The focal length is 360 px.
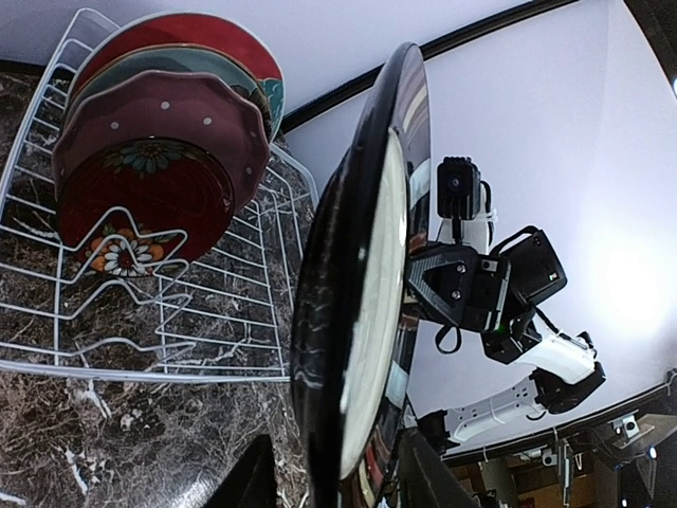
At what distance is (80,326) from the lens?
0.26 m

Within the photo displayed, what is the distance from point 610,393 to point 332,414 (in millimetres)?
1010

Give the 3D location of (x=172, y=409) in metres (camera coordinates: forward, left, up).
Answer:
(0.316, 0.155, -0.152)

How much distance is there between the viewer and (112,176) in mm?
239

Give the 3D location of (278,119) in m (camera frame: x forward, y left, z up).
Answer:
(0.348, 0.051, 0.138)

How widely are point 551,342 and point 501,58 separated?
63.2 centimetres

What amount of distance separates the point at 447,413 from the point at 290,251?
17.22 inches

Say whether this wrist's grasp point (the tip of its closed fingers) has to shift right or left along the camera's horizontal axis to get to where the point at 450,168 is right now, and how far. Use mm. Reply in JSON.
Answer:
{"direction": "right", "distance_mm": 102}

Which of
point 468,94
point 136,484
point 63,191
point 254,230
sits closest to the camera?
point 63,191

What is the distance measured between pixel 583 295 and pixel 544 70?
1.726ft

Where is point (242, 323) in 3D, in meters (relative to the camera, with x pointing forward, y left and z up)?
(0.464, 0.114, -0.089)

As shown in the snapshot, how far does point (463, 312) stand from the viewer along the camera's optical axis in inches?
10.81

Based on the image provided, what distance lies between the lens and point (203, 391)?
1.189 ft

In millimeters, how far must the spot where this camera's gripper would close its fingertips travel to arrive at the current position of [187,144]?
234

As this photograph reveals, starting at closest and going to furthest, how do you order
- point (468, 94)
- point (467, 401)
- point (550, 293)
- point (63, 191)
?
1. point (63, 191)
2. point (550, 293)
3. point (468, 94)
4. point (467, 401)

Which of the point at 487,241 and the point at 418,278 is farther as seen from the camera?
the point at 487,241

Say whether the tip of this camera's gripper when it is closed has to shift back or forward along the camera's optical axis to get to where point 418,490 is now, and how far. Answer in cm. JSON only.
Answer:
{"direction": "back", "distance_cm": 3.1}

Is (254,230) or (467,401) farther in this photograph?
(467,401)

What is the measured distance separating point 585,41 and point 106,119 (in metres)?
0.93

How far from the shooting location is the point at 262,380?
45.1cm

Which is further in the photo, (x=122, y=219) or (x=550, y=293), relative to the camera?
(x=550, y=293)

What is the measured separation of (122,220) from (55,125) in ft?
0.53

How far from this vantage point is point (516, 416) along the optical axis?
1.761 feet

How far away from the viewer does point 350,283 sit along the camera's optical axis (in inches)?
2.82

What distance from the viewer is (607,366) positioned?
69.2cm

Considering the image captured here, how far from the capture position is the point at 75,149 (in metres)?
0.22

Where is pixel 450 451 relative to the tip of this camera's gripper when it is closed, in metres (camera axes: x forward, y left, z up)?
(0.784, -0.335, -0.493)
